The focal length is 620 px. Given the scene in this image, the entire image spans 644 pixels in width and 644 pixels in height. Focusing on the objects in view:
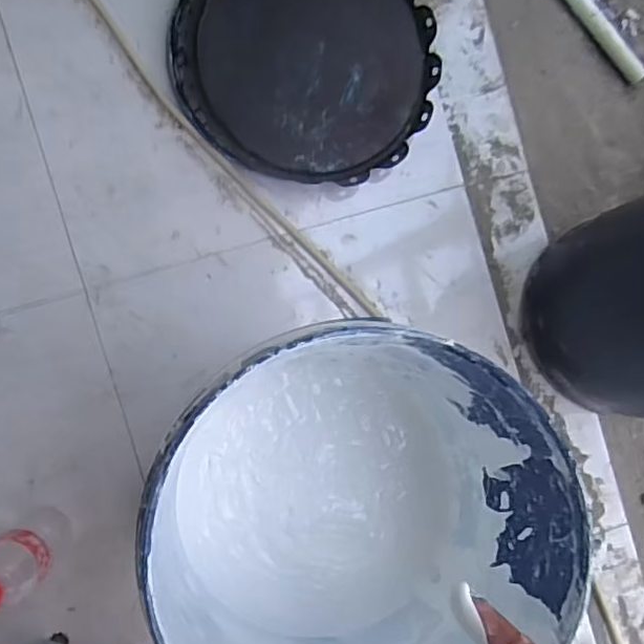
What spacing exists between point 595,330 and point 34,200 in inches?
25.75

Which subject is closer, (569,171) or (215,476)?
(215,476)

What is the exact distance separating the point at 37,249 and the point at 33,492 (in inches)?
11.20

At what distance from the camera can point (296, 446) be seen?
0.60 m

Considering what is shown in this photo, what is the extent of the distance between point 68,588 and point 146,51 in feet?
2.11

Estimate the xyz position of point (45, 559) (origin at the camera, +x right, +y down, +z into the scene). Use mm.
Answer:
(-270, 232, 565)

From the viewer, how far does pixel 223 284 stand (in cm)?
75.6

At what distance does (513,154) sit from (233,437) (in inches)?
21.27

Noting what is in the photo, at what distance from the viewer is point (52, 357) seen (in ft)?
2.33

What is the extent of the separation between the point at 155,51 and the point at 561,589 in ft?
2.33

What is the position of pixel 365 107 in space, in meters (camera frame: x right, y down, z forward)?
(0.050, -0.252, 0.771)

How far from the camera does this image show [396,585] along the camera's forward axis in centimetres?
58.2

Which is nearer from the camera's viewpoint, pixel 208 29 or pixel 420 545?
pixel 420 545

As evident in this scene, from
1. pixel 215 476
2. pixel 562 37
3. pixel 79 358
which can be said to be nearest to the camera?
pixel 215 476

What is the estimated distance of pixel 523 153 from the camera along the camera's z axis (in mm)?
862

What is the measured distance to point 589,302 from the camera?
707 millimetres

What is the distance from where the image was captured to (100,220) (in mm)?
731

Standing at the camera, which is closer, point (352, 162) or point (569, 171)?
point (352, 162)

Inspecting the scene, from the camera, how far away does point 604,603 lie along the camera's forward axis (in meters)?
0.82

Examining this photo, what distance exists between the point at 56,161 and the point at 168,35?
0.662 feet

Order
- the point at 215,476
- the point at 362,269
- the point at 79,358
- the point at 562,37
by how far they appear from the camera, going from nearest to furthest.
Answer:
1. the point at 215,476
2. the point at 79,358
3. the point at 362,269
4. the point at 562,37

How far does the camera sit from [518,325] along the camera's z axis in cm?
83.1

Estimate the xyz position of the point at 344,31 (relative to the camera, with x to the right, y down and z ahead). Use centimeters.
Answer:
(2.4, -33.7, 77.0)
